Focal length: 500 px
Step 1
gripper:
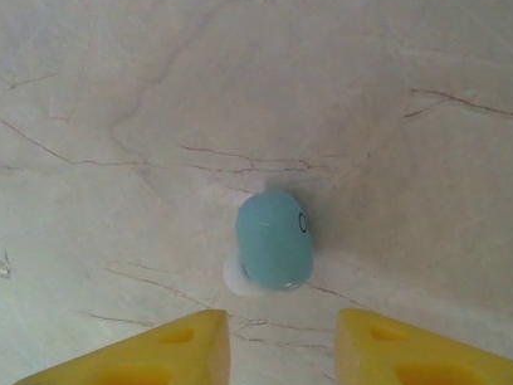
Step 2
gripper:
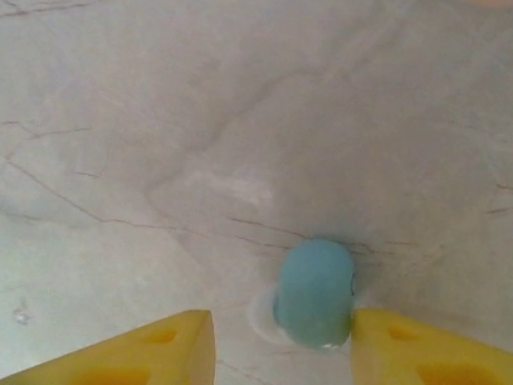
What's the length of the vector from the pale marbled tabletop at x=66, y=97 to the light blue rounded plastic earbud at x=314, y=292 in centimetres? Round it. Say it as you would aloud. seven centimetres
